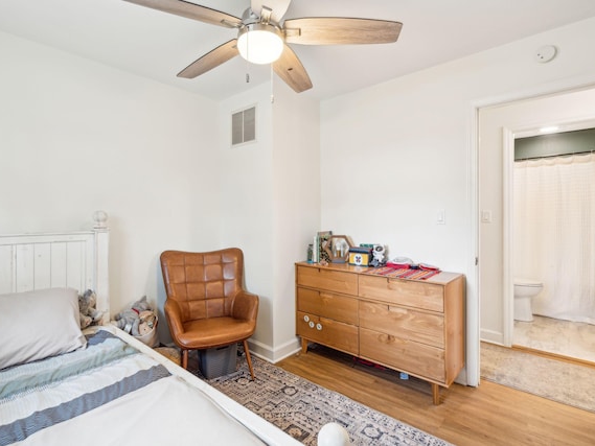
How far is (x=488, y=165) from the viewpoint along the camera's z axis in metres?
3.22

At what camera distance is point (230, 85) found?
2849 mm

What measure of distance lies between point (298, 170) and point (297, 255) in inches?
32.7

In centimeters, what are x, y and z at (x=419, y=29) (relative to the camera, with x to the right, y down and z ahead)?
(78, -124, 203)

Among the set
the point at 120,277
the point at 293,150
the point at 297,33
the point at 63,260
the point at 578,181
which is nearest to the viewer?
the point at 297,33

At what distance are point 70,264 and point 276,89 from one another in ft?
7.03

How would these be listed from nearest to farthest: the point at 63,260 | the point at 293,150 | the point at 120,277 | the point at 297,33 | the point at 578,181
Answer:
1. the point at 297,33
2. the point at 63,260
3. the point at 120,277
4. the point at 293,150
5. the point at 578,181

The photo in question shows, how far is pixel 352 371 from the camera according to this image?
2.63 m

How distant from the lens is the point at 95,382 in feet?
4.10

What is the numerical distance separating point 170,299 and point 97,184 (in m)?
1.08

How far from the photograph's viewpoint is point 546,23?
6.59ft

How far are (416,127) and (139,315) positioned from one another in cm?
271

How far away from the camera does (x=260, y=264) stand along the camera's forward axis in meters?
2.91

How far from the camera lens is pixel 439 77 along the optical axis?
8.37 ft

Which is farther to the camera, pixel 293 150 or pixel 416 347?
pixel 293 150

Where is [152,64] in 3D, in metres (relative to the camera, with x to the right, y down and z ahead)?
(-1.15, -1.26, 2.43)

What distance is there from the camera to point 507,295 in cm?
314

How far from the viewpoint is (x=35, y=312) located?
5.08 feet

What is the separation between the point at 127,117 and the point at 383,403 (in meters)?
2.97

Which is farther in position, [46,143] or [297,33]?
[46,143]

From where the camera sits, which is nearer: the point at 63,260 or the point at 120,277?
the point at 63,260

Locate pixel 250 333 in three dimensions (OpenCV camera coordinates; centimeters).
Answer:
(-36, 84, 236)

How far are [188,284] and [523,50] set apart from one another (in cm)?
307
